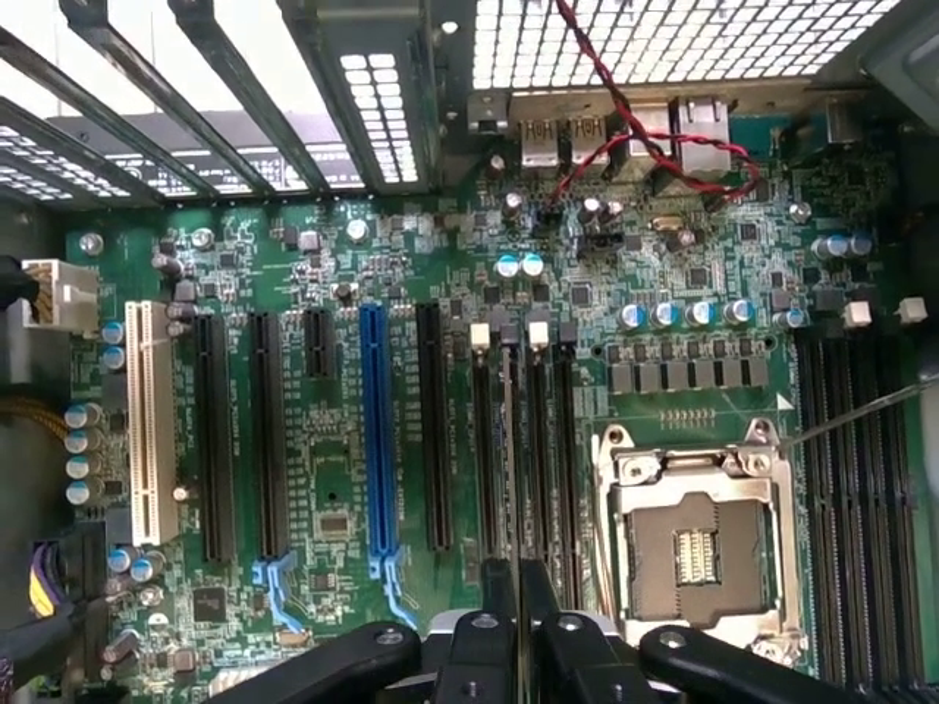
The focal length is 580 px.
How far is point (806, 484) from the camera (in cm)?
21.8
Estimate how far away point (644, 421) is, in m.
0.217
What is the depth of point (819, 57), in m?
0.174
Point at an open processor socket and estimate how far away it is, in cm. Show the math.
Position in the image: (697, 544)
Endpoints: (596, 547), (794, 541)
Apparent size = √((794 − 596)² + (547 − 541)²) = 198 px
True size ≈ 7.6 cm
Distance from the camera = focal length × true size / apparent size = 580 × 7.6 / 198 = 22.3 cm
